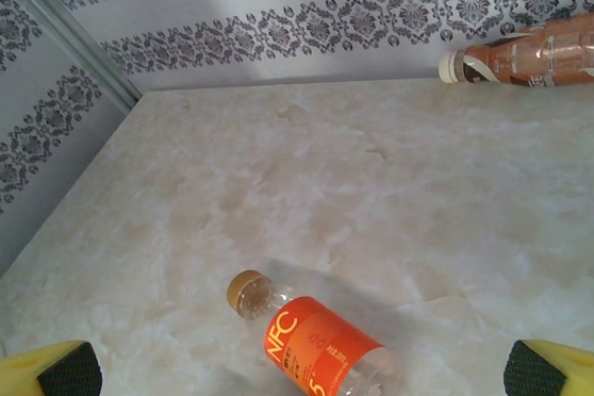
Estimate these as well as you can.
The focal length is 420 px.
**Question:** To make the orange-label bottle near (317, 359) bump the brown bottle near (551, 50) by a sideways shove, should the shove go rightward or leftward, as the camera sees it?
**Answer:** Rightward.

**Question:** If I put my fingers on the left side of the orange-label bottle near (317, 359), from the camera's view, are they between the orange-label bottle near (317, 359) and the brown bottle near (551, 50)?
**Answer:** No.

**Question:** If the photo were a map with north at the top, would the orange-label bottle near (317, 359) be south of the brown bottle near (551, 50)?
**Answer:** Yes.

